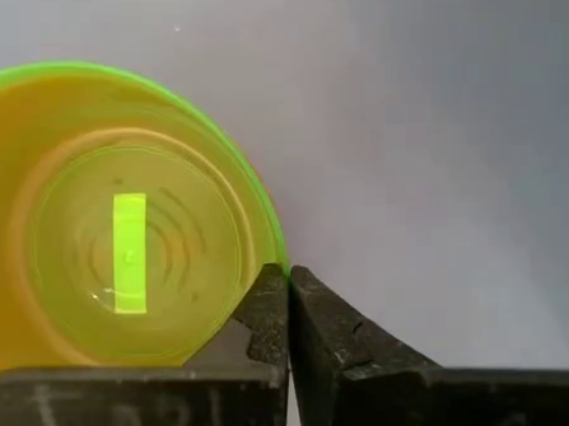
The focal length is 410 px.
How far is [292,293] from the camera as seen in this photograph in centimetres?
8.9

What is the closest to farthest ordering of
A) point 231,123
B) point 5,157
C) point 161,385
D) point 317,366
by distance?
1. point 161,385
2. point 317,366
3. point 5,157
4. point 231,123

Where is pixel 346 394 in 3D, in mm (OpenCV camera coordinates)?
(9, 26, 59)

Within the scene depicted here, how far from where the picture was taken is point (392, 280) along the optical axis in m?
0.205

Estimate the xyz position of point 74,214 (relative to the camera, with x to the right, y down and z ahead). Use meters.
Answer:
(-0.076, 0.000, 0.143)

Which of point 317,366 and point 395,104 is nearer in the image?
point 317,366

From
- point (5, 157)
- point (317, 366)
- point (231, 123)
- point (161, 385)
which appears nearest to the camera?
point (161, 385)

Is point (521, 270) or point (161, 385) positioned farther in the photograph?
point (521, 270)

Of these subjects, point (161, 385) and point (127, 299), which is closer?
point (161, 385)

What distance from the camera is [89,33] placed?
0.653 ft

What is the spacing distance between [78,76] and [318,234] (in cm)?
12.7

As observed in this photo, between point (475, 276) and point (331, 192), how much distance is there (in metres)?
0.080

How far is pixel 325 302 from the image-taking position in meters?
0.083

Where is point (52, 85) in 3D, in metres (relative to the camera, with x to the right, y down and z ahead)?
(-0.069, -0.038, 0.116)

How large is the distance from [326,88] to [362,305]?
0.107 meters

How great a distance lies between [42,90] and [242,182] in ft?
0.222

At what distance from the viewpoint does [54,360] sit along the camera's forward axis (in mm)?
137

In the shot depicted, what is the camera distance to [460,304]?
20.6cm

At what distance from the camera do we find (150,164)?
144 mm

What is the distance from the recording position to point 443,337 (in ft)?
0.677

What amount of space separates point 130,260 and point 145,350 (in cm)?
3.3

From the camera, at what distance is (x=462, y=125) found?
0.672 feet

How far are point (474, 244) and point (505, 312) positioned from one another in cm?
3.6
